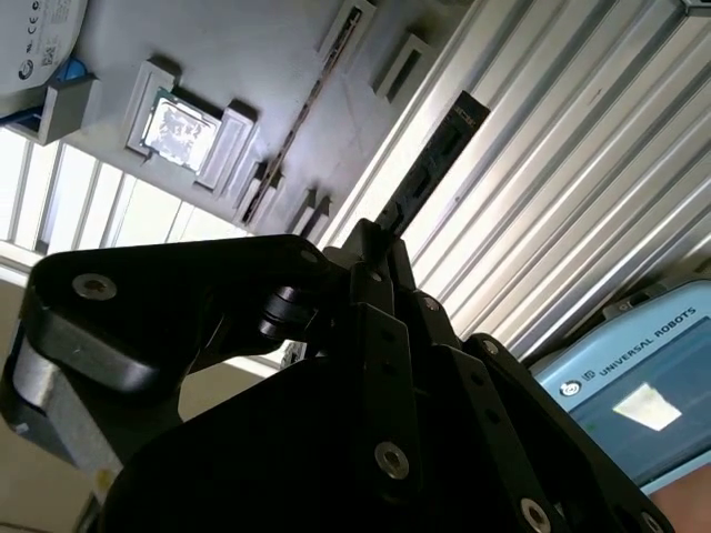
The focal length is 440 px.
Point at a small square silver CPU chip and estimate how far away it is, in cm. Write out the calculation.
Location: (181, 132)
Opposite edges: (165, 159), (192, 105)
Span in the image = √((192 − 165)² + (159 − 105)²) = 60 px
True span ≈ 3.6 cm
Depth = focal length × true span / span in the image = 440 × 3.6 / 60 = 26.4 cm
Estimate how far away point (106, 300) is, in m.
0.072
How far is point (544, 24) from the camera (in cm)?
24.2
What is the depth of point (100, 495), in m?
0.064
